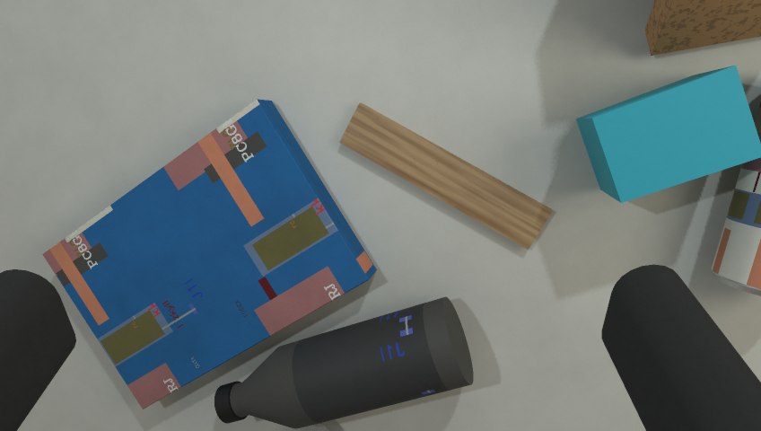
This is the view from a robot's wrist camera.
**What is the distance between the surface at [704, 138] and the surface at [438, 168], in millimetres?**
167

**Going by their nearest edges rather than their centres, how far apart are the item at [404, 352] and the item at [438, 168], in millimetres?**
59

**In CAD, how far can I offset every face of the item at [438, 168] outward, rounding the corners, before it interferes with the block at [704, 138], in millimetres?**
35

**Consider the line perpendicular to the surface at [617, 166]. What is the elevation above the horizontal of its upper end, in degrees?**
90

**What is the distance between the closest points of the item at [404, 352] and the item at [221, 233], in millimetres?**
10

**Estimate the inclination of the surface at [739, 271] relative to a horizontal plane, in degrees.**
50

